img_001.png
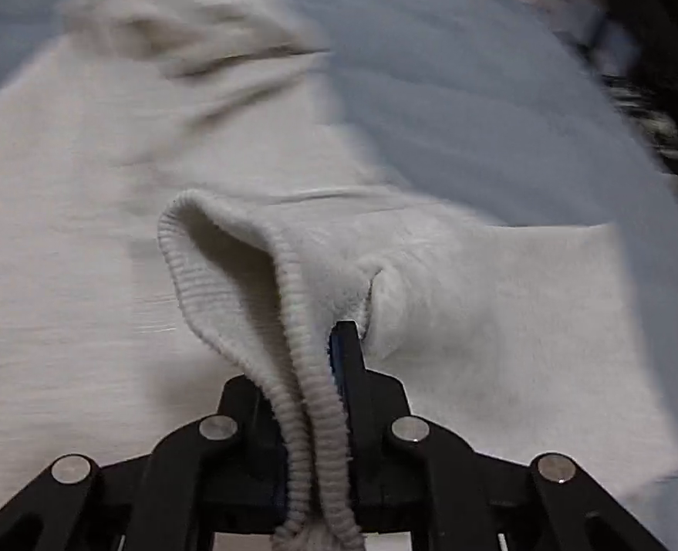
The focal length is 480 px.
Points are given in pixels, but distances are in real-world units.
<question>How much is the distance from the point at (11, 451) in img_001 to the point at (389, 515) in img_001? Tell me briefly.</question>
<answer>Roughly 6.7 in.</answer>
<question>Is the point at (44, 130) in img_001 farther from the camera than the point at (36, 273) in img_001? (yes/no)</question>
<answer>Yes</answer>
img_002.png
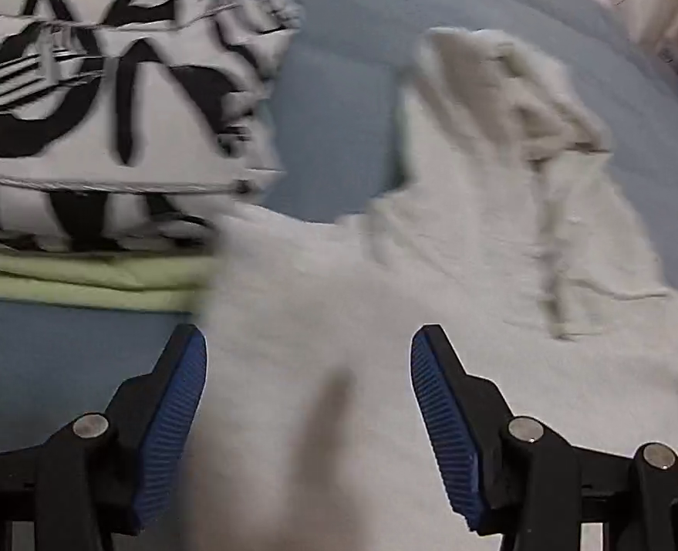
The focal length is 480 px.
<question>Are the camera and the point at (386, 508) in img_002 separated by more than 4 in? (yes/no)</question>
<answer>Yes</answer>
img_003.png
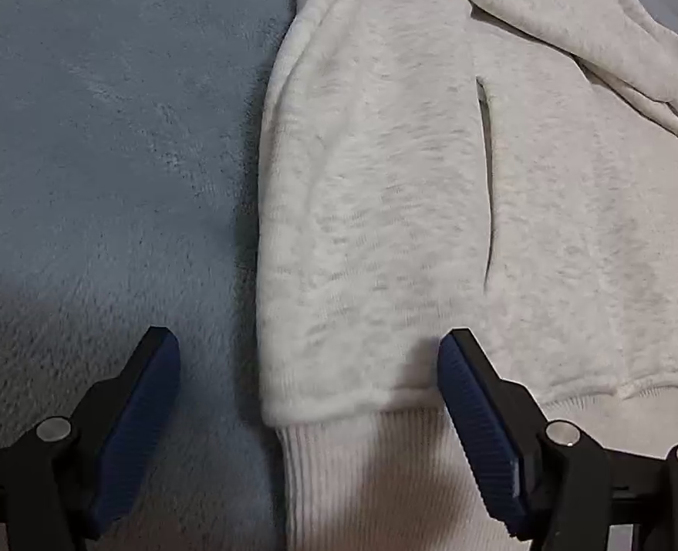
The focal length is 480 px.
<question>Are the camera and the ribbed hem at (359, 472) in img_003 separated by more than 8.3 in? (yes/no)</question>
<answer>No</answer>
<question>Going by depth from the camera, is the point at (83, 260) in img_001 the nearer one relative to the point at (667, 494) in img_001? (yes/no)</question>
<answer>Yes</answer>
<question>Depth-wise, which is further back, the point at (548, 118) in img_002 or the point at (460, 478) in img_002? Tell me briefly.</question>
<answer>That would be the point at (548, 118) in img_002.</answer>
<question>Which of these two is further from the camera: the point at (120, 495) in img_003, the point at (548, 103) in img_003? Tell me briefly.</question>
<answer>Farther: the point at (548, 103) in img_003</answer>
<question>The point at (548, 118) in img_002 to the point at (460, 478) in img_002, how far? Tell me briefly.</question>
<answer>~13.0 in</answer>
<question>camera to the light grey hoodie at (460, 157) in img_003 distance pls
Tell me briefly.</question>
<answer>It's roughly 6.8 in from the lens.</answer>
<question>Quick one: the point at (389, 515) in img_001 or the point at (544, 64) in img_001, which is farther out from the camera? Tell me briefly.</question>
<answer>That's the point at (544, 64) in img_001.</answer>
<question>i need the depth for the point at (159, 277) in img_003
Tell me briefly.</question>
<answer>Maybe 5.3 in.</answer>
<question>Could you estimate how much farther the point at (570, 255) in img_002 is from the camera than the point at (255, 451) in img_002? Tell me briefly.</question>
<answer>The point at (570, 255) in img_002 sits 5.7 in further back.</answer>
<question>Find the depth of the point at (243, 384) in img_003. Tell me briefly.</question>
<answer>Around 5.4 in.</answer>
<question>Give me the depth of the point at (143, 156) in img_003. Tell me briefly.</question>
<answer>Roughly 5.6 in.</answer>
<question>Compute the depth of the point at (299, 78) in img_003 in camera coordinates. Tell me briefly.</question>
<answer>About 6.1 in from the camera.</answer>
